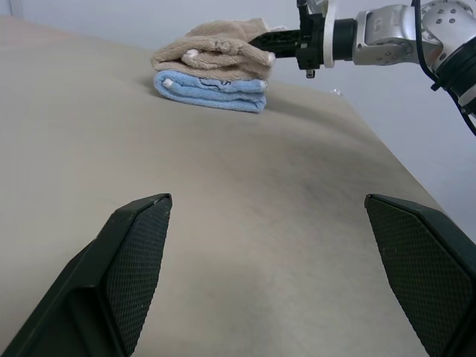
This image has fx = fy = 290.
* **width of the light-blue cloth @ (243, 96):** 34 mm
* **Euclidean distance the light-blue cloth @ (243, 96) to the tan terry towel @ (216, 51):** 65 mm
* **the tan terry towel @ (216, 51) longest dimension:** 132 mm
* **the light-blue cloth @ (243, 96) major axis length:** 141 mm
* **the light-blue cloth @ (243, 96) depth value:** 376 mm
